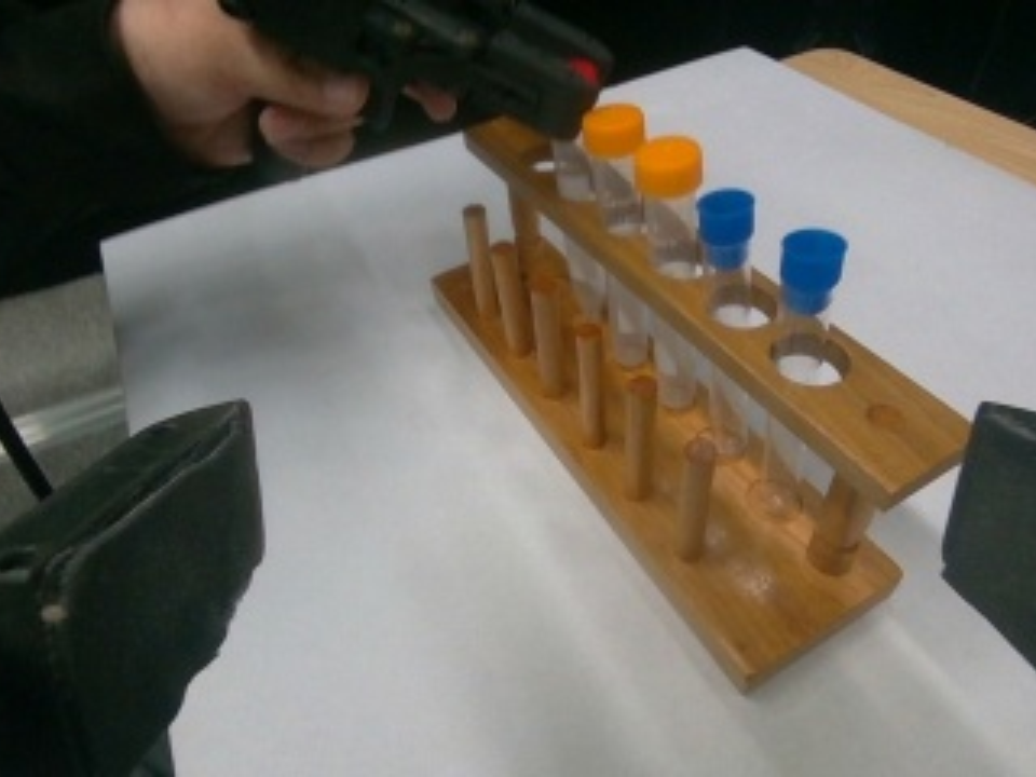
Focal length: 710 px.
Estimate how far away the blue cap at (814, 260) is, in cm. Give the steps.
Actual span ≈ 2.2 cm
Edge pixels: (814, 231), (814, 312)
Apparent span = 312 - 231 = 81 px
Distance = focal length * actual span / apparent span = 710 * 2.2 / 81 = 19.3 cm
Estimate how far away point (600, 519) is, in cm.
27.4
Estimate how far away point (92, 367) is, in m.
1.330
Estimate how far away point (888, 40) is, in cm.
134.8
